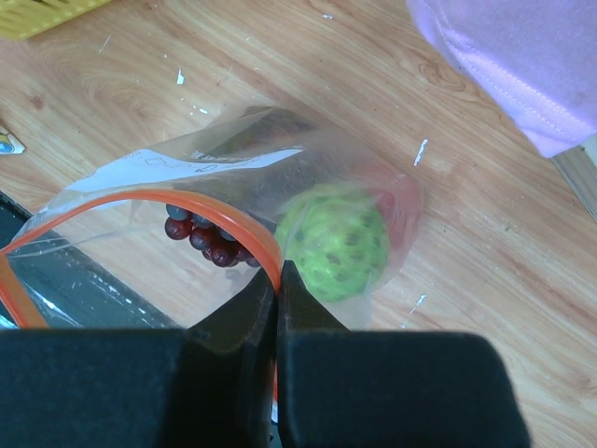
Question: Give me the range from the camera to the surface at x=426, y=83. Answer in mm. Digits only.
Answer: 335

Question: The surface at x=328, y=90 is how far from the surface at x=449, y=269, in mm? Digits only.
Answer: 209

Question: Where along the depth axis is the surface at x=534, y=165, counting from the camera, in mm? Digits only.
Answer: 328

